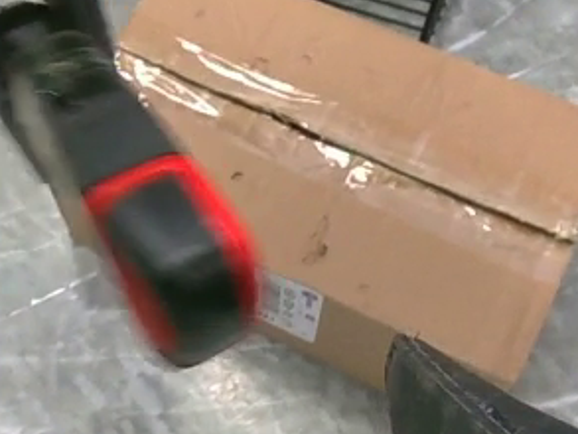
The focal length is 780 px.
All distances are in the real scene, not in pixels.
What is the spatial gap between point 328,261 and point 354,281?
16 mm

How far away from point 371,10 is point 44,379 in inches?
13.66

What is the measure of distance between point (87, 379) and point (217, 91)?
186 mm

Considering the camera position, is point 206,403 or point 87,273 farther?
point 87,273

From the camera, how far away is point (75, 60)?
14.0 cm

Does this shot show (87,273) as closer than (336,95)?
No

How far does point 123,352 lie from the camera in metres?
0.459

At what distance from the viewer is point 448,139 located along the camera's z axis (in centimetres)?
41.4

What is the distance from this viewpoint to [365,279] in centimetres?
37.8

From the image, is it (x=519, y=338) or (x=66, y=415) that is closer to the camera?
(x=519, y=338)

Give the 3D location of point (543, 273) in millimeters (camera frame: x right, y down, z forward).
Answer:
(121, 27, 384)

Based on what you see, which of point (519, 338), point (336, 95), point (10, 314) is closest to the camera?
point (519, 338)

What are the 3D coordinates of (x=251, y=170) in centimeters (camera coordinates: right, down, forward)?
(-2.0, -2.4, 40.2)

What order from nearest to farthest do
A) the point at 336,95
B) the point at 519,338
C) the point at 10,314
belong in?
the point at 519,338
the point at 336,95
the point at 10,314

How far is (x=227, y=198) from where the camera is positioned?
39.4cm

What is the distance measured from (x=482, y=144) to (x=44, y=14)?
0.926 ft

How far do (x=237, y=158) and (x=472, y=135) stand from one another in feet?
0.400

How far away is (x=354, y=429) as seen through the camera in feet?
1.469

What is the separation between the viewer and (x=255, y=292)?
0.102 meters

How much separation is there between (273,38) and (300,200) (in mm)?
101

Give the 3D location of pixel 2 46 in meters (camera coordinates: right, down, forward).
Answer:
(-0.065, -0.039, 0.173)

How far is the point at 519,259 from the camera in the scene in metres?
0.387

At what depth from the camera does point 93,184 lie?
0.106 m
